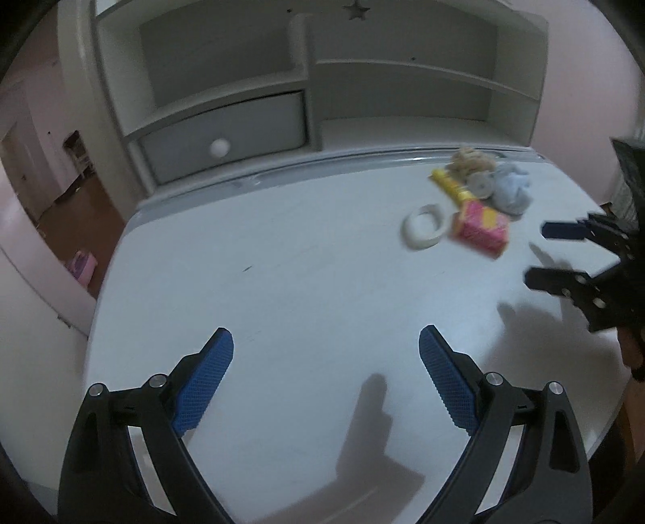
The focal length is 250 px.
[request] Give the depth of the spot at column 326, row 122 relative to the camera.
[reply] 40.0 centimetres
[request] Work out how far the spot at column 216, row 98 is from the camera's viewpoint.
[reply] 22.7 centimetres
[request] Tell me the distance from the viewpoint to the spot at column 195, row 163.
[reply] 29.2 centimetres
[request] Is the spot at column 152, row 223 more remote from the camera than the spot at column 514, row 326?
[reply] yes
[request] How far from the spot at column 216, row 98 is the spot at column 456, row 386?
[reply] 33.3 centimetres
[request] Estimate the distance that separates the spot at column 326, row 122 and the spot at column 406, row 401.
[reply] 43.6 centimetres
